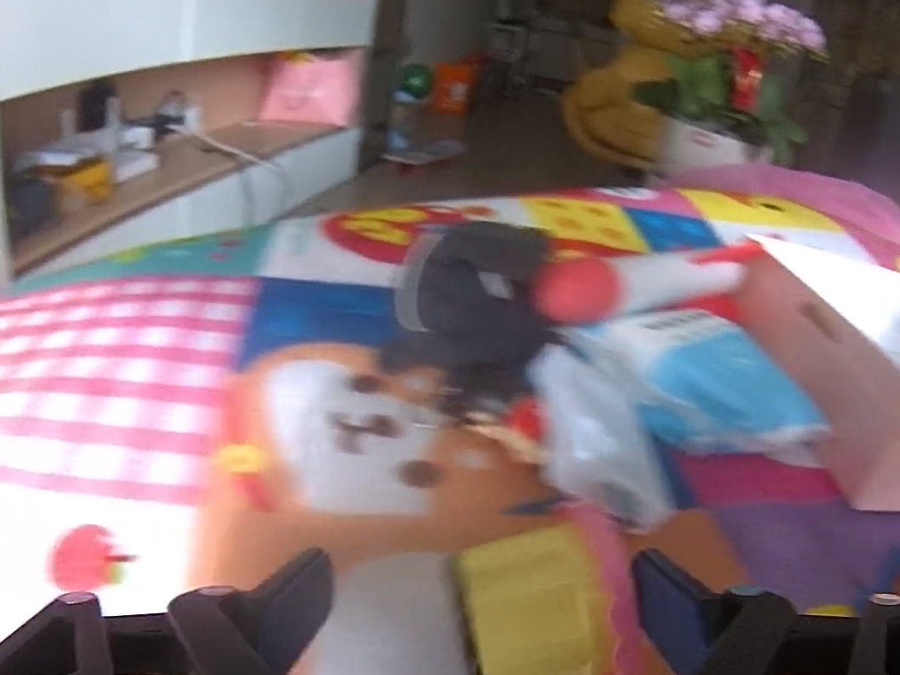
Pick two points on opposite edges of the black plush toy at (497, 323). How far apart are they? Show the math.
Real size ≈ 7.5 cm
Edges: (395, 300), (555, 336)
Apparent size = √((555 - 395)² + (336 - 300)²) = 164 px
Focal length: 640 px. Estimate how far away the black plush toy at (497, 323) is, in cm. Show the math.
Distance from the camera = focal length · real size / apparent size = 640 · 7.5 / 164 = 29.3 cm
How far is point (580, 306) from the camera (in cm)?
28.7
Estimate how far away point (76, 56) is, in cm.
91.8
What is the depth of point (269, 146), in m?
1.81
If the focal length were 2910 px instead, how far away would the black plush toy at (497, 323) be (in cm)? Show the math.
Distance from the camera = focal length · real size / apparent size = 2910 · 7.5 / 164 = 133.1 cm
